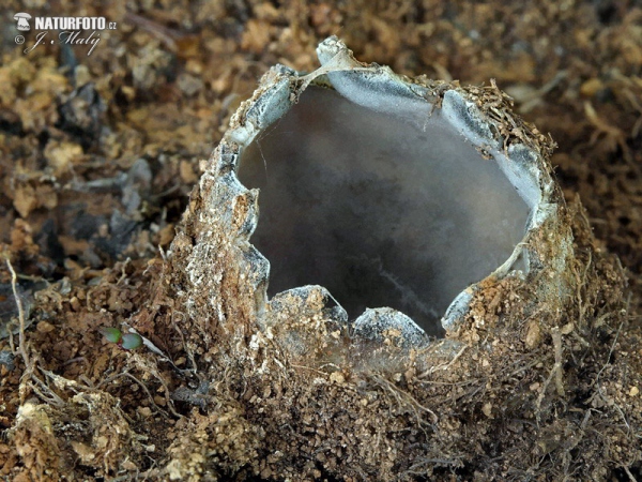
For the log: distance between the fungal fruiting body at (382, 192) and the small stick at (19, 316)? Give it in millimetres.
Approx. 22 millimetres

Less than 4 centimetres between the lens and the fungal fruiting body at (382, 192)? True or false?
False

